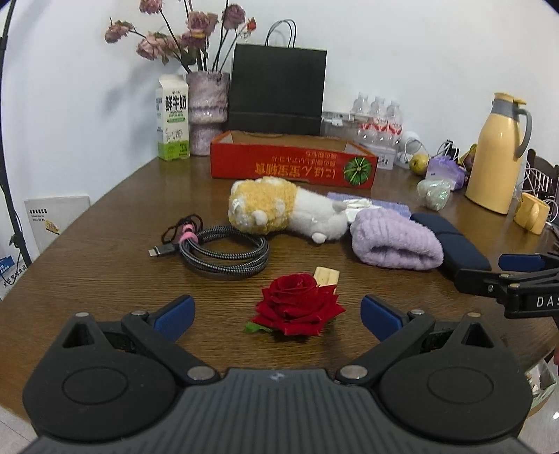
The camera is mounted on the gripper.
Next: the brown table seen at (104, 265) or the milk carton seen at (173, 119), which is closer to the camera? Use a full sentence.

For the brown table seen at (104, 265) versus the milk carton seen at (173, 119), closer to the camera is the brown table.

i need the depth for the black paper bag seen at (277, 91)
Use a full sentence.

The black paper bag seen at (277, 91) has a depth from the camera of 24 in.

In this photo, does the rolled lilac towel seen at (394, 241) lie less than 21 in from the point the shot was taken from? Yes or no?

yes

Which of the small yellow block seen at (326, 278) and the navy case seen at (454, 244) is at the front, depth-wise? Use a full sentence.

Between the small yellow block seen at (326, 278) and the navy case seen at (454, 244), the one closer to the camera is the small yellow block.

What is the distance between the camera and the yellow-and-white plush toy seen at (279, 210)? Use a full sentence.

From the viewpoint of this photo, the yellow-and-white plush toy seen at (279, 210) is 10 in away.

